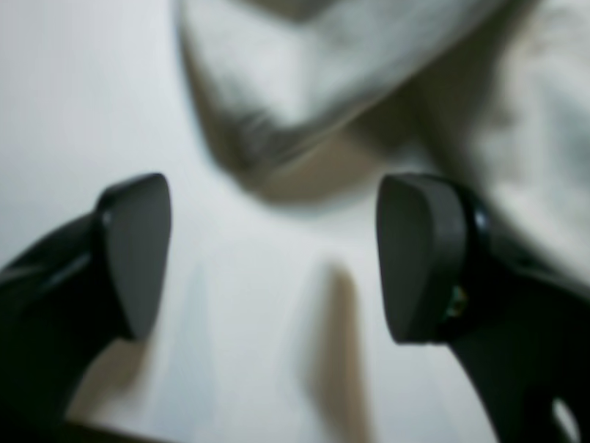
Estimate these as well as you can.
Find the distance between pixel (143, 353) and the camera.
5.1 inches.
What's the camera's distance to pixel (502, 69)?
6.3 inches.
Tell me how far it is between pixel (226, 211) and pixel (143, 353).
2.2 inches.
